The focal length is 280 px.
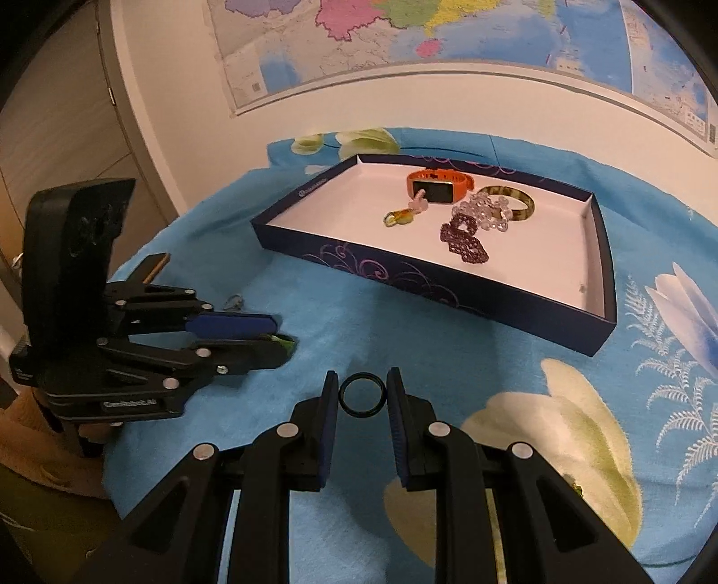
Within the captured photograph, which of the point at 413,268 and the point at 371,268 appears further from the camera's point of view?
the point at 371,268

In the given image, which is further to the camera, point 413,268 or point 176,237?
point 176,237

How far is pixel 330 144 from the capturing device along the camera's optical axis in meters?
0.424

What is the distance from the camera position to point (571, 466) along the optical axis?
8.6 cm

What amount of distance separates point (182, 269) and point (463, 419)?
1.054 ft

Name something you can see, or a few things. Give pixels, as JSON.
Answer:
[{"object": "plain black ring", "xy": [361, 395]}]

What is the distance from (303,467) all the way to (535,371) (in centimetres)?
12.5

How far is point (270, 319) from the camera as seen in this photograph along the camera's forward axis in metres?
0.175

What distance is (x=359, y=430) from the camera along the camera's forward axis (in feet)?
0.416

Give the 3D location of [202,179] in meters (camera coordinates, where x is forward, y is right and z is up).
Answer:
(0.822, -0.592, 0.493)

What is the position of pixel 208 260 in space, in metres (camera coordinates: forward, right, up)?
(0.271, -0.170, 0.056)

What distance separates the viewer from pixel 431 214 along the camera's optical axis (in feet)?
0.788

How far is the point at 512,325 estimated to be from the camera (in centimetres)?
14.5

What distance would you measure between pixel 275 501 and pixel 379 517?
2.73 inches

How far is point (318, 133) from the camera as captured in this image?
0.445 meters

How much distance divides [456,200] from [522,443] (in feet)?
0.783

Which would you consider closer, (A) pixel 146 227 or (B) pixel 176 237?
(B) pixel 176 237

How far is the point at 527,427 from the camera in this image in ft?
0.351
